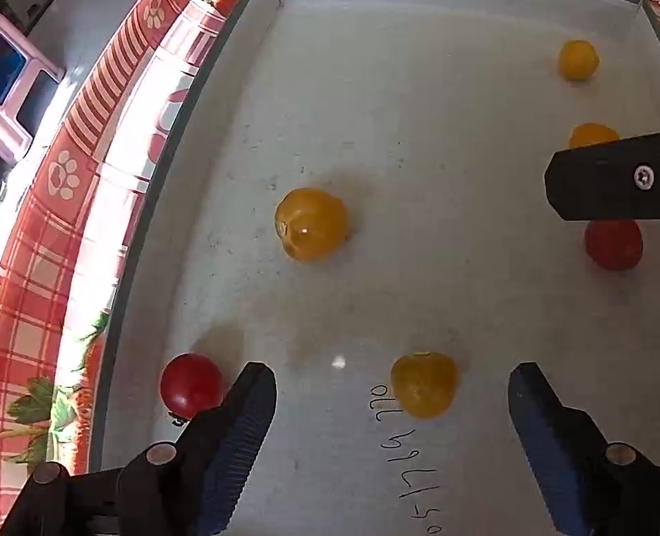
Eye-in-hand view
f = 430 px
Comparing point x=470, y=47 and point x=605, y=258, the more distant object is point x=470, y=47.
The distance between the lens and point x=119, y=215 is 16.2 cm.
The depth of point x=592, y=36 is 17.6 cm.
Seen from the camera, point x=114, y=266 lies at a depth of 15.8 cm.
Measured in 3D, the distance from point x=114, y=266 to point x=389, y=526 is 14.0 cm.
Taking depth into account, point x=119, y=215 and point x=605, y=258 are 18.7 cm apart.
The scene depth at point x=389, y=526 is 11.8 cm.
